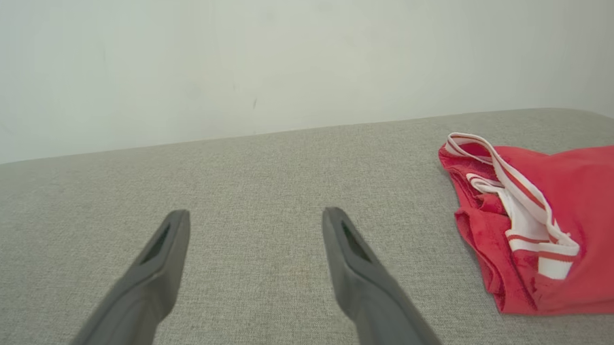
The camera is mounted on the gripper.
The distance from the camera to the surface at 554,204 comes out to 229 millimetres.
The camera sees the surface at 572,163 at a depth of 258 millimetres.
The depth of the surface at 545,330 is 186 millimetres.
